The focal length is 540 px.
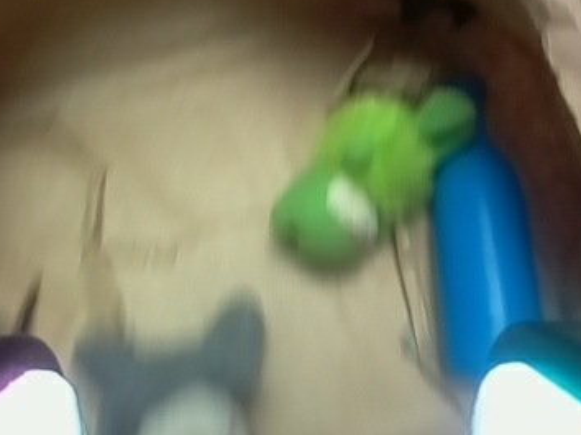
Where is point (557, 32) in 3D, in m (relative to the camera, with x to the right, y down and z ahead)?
(0.063, -0.043, 0.125)

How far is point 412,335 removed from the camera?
7.74 inches

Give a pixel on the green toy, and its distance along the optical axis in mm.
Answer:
(363, 174), 186 mm

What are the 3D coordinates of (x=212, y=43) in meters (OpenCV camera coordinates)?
(-0.034, -0.075, 0.230)

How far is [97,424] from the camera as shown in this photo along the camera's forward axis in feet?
0.520

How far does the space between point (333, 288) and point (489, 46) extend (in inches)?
4.33

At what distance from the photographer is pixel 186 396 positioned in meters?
0.155

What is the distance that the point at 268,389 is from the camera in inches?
7.37

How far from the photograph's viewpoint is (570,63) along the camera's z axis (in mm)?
124

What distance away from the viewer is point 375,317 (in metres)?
0.198

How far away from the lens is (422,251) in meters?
0.205

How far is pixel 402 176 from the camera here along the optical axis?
18.8 cm

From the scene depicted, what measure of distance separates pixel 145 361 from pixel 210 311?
3.5 cm

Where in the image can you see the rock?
(420, 7)
